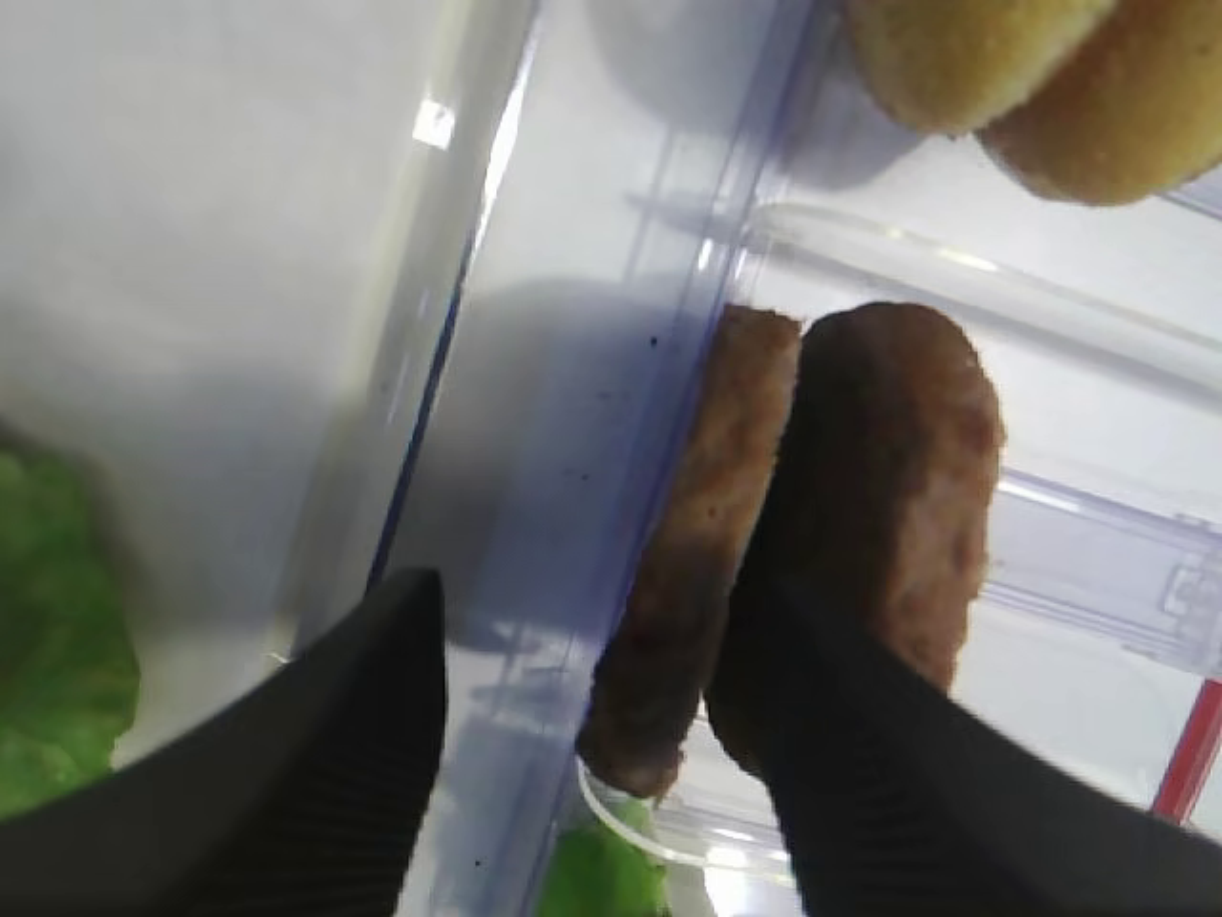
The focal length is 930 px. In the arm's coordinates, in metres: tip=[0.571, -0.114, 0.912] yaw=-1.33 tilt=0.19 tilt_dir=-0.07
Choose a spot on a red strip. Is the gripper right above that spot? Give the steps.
Red strip: at (1173, 793)
Spot straight below the gripper: (586, 449)
Gap right in the picture ≈ 0.163 m
Gap up in the picture ≈ -0.100 m
Picture right, in the arm's axes = (cos(yaw), sin(yaw)) = (cos(-1.33), sin(-1.33)) = (0.238, -0.971)
Picture up, in the arm's axes = (-sin(yaw), cos(yaw)) = (0.971, 0.238)
Move = gap right · picture right + gap up · picture up = 0.163 · (0.238, -0.971) + (-0.100) · (0.971, 0.238) = (-0.058, -0.182) m
Target = tip + move = (0.571, -0.114) + (-0.058, -0.182) = (0.513, -0.296) m
Length of the move = √((-0.058)² + (-0.182)²) = 0.191 m
Lined up (within 0.02 m)? 0.191 ≥ 0.02, so no
